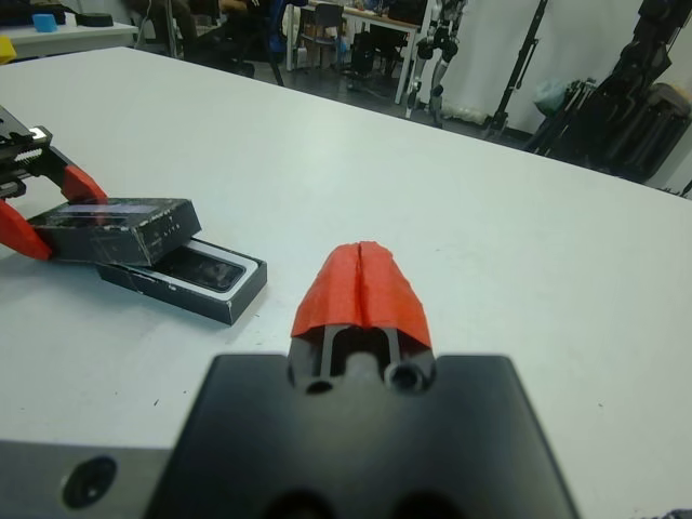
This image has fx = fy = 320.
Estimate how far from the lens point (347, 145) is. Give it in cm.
48.2 cm.

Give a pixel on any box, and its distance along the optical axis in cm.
(163, 288), 21.0 cm

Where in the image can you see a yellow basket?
I can't see the yellow basket here.

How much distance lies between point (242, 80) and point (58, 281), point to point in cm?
58.6 cm.

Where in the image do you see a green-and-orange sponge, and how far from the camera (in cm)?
I'd need a view that shows the green-and-orange sponge, and this one doesn't.

